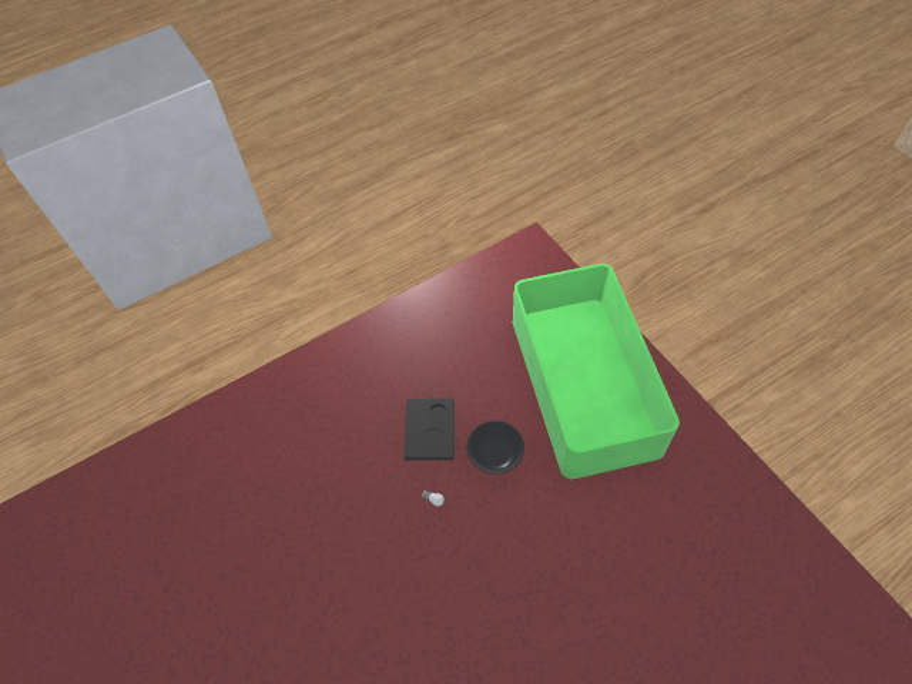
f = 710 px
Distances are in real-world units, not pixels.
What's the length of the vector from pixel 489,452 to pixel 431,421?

10.7 cm

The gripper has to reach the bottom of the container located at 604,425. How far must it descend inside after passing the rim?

9.7 cm

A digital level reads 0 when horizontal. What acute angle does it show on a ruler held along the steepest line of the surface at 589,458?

89 deg

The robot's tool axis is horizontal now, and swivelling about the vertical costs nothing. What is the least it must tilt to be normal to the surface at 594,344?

90 deg

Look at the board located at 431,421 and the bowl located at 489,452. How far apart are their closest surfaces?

2.2 cm

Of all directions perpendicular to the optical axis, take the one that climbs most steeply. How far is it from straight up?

58 deg

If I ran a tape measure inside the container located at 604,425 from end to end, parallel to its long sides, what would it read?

30.9 cm

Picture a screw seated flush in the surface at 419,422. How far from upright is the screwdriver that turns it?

1 deg

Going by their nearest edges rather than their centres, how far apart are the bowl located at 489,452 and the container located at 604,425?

4.6 cm

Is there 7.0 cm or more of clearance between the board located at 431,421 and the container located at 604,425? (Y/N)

Y

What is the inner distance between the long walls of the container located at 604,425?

16.0 cm

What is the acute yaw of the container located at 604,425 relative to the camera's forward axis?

9 deg

